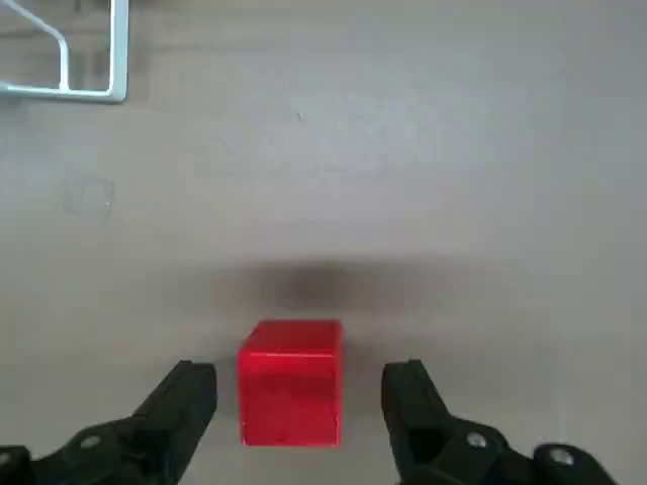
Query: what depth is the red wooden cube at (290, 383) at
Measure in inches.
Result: Around 7.1 in
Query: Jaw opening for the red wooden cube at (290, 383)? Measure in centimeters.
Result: Around 4.8 cm
